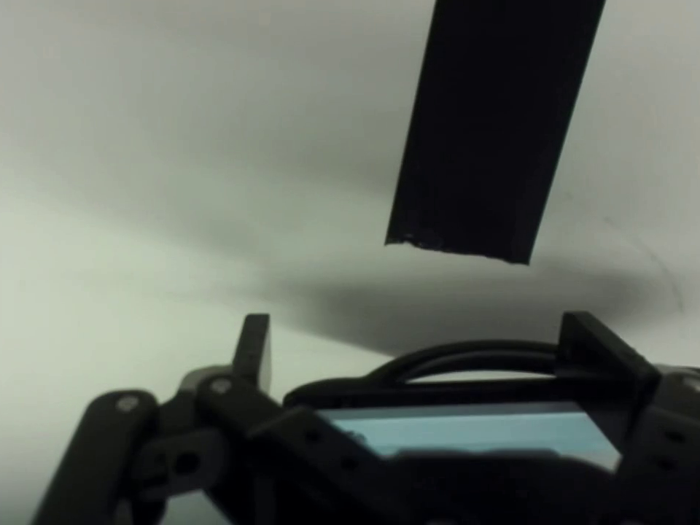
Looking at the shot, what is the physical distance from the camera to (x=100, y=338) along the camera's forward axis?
183mm

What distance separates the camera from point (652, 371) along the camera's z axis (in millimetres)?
130

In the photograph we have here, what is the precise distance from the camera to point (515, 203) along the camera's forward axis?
18.3 cm

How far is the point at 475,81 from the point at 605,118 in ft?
0.144

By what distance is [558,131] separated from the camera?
0.177 m

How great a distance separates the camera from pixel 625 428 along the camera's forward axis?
0.133 meters

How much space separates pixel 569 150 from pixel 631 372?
0.259ft

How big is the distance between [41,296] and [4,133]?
0.055 meters

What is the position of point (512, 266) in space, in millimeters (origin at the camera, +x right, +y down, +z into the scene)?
(56, 1, 190)

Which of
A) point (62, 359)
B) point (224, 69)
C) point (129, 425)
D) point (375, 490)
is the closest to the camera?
point (375, 490)

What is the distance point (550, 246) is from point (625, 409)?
0.070 m

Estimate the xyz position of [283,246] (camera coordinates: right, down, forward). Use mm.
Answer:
(-23, -5, 180)

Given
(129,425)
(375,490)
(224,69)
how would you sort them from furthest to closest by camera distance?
(224,69)
(129,425)
(375,490)

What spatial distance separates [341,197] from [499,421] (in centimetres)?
8.3

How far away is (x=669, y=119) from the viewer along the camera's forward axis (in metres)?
0.179

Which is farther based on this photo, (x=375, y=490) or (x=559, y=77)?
(x=559, y=77)

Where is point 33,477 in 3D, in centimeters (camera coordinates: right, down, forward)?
(-12.0, 8.2, 19.5)

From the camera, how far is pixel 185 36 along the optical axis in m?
0.157

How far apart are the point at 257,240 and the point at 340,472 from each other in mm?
107

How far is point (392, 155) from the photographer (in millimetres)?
174

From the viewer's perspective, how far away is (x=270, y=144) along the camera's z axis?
170mm

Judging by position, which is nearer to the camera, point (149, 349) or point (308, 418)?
point (308, 418)

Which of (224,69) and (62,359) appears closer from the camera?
(224,69)
